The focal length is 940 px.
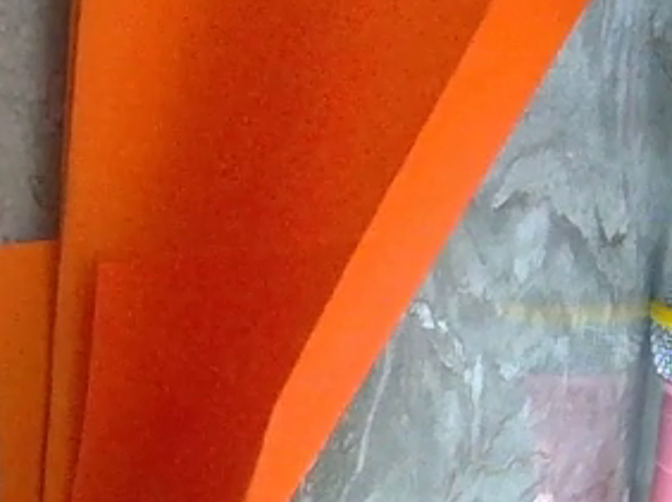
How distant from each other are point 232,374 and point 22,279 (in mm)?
22

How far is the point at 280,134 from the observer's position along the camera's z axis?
0.085 meters

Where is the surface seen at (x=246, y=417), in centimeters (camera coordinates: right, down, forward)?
(-0.8, 1.6, 8.7)

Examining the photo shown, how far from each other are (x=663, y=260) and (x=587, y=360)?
0.336 ft

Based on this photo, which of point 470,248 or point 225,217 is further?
point 470,248

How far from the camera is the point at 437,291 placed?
15.9cm

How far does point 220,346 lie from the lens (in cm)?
8.5

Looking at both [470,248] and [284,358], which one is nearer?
[284,358]

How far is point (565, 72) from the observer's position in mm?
214

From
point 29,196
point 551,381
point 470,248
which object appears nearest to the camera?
point 29,196

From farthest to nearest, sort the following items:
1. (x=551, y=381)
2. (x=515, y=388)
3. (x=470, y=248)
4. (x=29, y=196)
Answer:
(x=551, y=381)
(x=515, y=388)
(x=470, y=248)
(x=29, y=196)

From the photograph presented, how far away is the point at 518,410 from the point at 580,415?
0.195ft

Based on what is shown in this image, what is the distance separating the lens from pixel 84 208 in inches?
3.04

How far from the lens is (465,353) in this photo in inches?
6.84

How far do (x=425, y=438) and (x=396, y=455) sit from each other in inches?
0.48

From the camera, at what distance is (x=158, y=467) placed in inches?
3.27

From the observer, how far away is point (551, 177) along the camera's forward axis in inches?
8.34

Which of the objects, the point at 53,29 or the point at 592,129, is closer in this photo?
the point at 53,29

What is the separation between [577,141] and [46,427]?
17.6 cm

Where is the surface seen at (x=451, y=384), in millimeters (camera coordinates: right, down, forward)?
(20, 24, 169)

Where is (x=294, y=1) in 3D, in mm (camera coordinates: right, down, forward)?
(-4, -22, 84)

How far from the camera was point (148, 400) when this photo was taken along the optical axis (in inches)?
3.22

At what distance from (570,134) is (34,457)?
170mm
